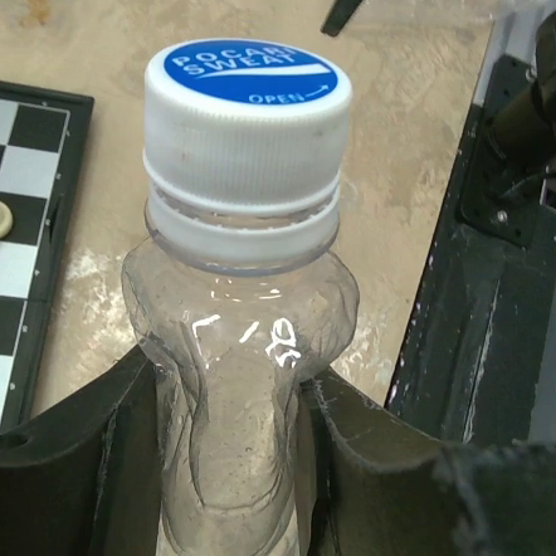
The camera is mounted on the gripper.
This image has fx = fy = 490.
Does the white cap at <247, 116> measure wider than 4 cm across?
no
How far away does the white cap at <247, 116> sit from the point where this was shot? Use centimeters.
6 cm
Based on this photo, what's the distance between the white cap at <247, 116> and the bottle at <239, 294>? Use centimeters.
3 cm
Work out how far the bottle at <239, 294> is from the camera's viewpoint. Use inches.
3 in
